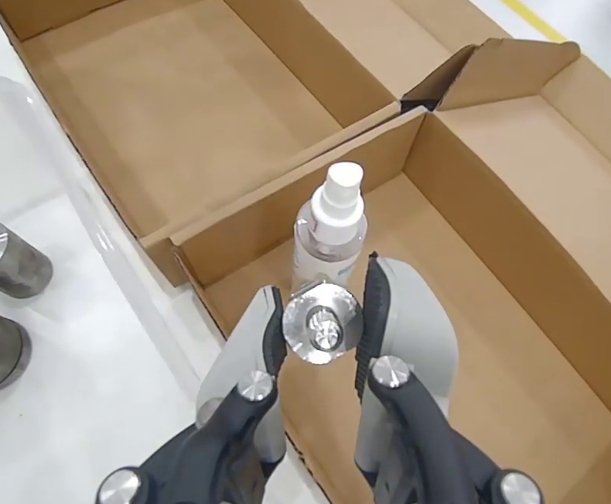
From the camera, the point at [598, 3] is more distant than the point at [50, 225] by 126.1 centimetres.
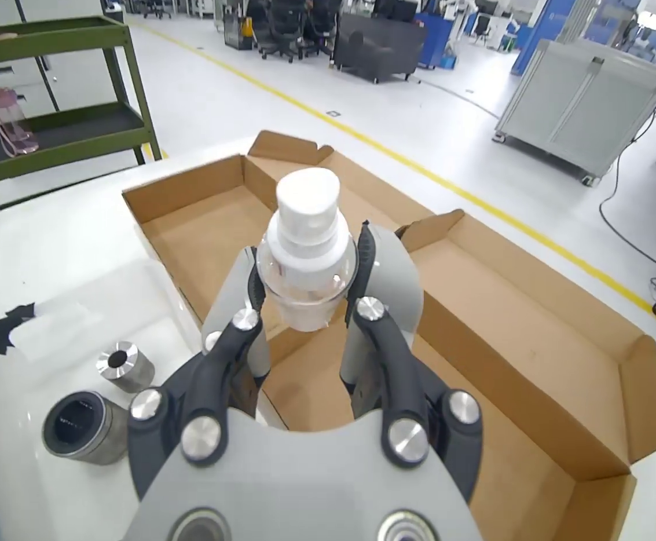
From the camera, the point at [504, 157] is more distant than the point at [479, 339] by 180.5 centimetres.
